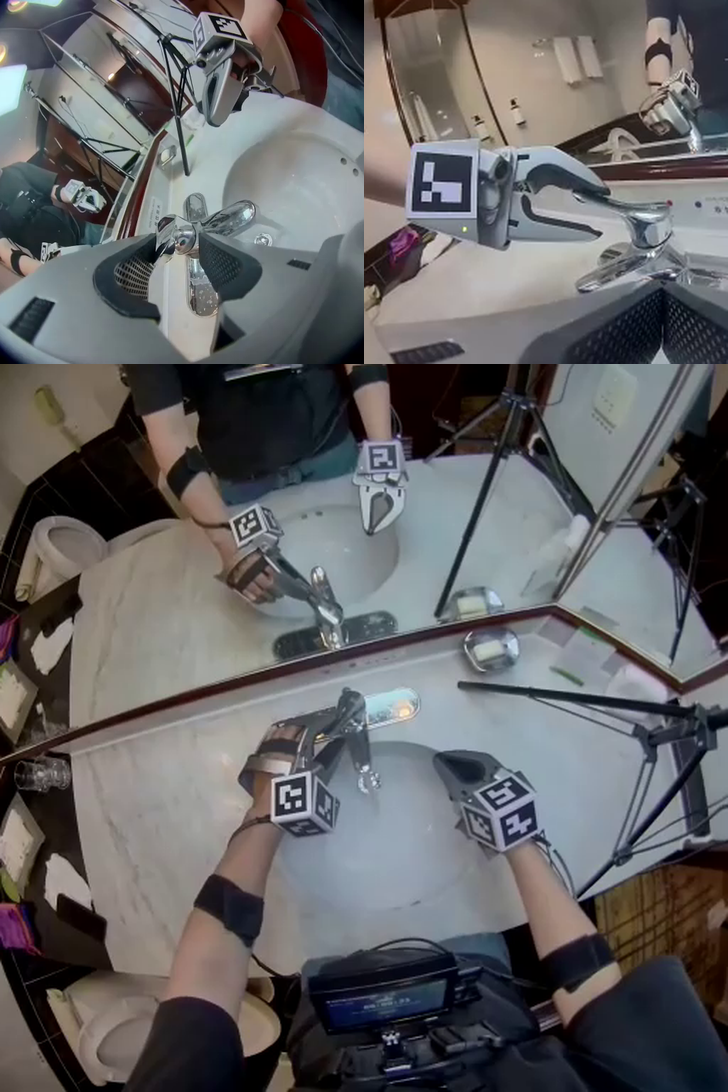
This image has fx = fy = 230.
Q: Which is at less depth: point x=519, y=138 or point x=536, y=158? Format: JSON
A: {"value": "point x=536, y=158"}
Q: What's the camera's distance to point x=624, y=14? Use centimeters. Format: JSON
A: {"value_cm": 158}
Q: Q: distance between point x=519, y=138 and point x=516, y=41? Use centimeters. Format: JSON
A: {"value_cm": 69}
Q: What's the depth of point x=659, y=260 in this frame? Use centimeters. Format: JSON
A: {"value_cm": 24}
